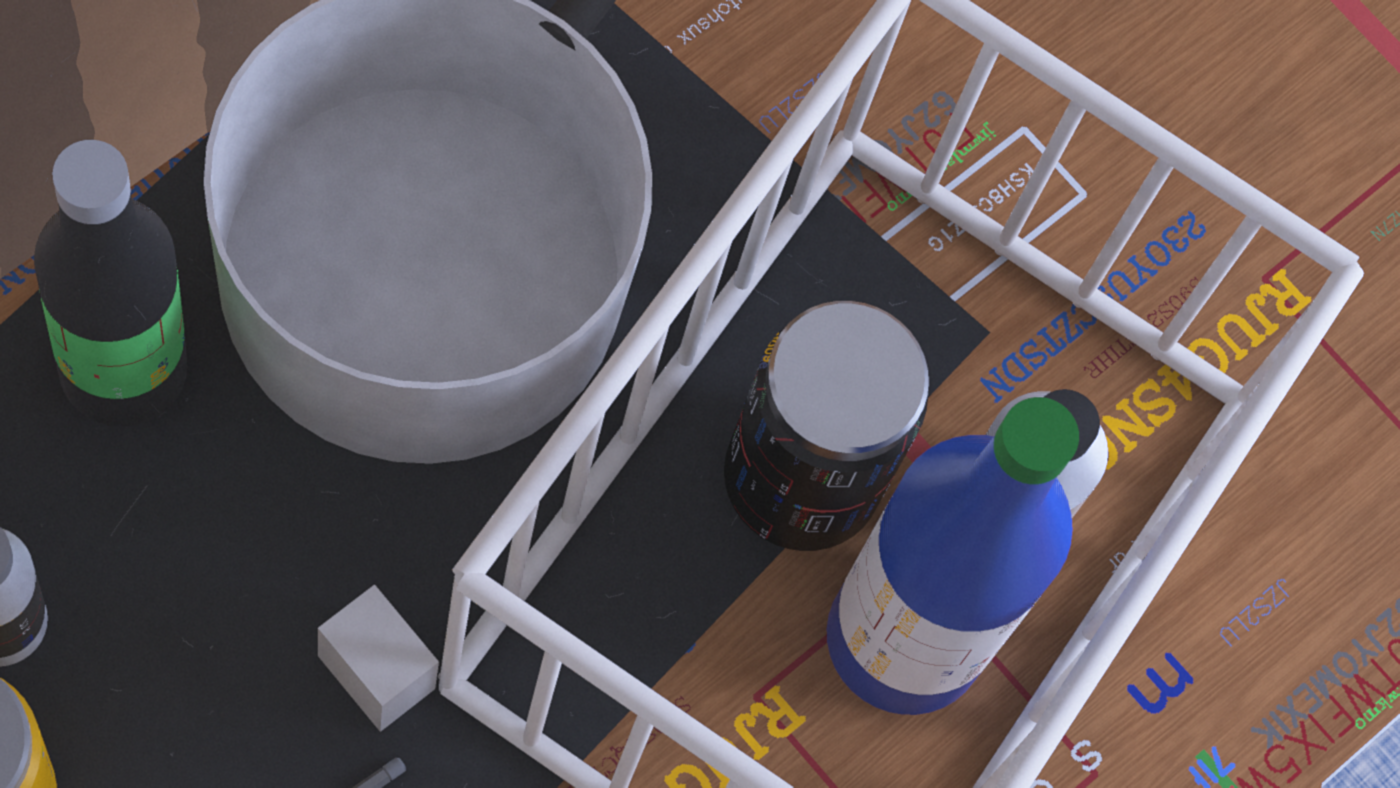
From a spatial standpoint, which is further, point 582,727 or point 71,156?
point 582,727

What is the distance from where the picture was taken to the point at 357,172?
5.121ft

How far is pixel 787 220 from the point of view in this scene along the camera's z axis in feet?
5.142

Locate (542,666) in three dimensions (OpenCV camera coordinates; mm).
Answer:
(-65, 113, 1341)

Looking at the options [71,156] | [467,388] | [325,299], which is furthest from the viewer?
[325,299]

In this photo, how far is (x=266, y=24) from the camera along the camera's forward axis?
7.190 feet

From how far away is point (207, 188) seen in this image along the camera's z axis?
1.431m

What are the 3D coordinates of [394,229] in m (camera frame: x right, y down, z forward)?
(-0.147, -0.079, 1.553)

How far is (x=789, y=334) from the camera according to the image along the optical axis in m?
1.404

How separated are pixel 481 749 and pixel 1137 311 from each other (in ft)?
1.281

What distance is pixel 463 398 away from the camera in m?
1.431

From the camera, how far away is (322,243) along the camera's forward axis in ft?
5.075

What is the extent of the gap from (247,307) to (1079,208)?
0.430m

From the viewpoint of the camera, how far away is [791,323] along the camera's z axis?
1407 mm

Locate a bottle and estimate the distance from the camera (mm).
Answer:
(956,561), 1315 mm

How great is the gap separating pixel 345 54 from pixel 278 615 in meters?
0.266

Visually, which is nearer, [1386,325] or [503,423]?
[503,423]

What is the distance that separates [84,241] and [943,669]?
0.417 meters
